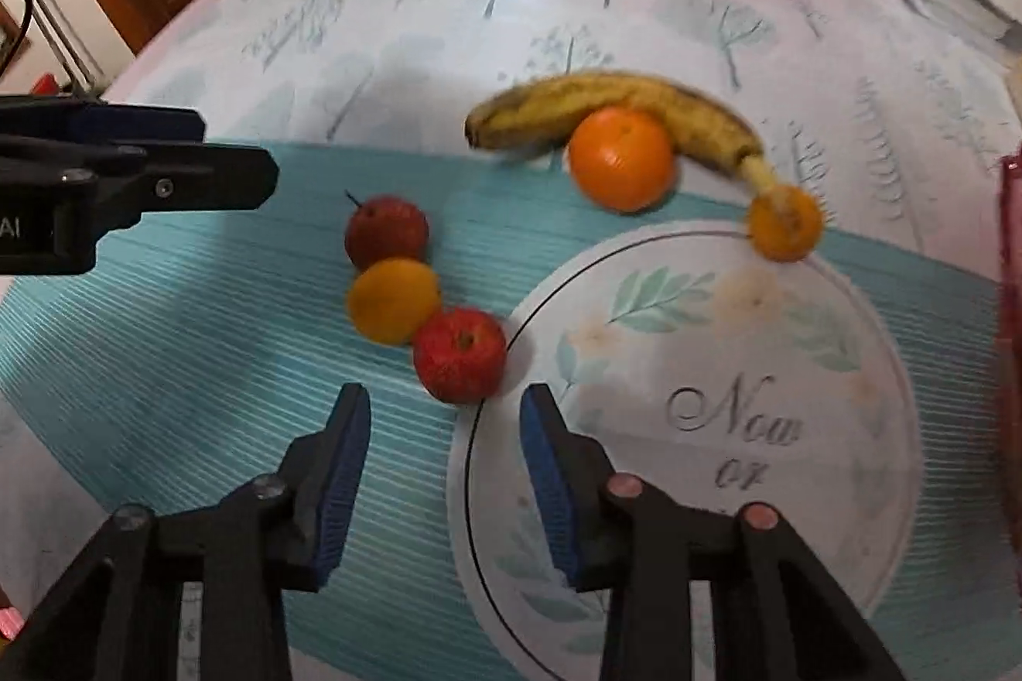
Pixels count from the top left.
Starting at the bright red fruit near column 462, row 346 in the picture, which direction, right or left, leads horizontally to the small orange near column 620, row 157?

right

Which edge should a side-to-side scan start from, right or left, if the bright red fruit near column 462, row 346 is meant to come after the small orange near column 620, row 157?

right

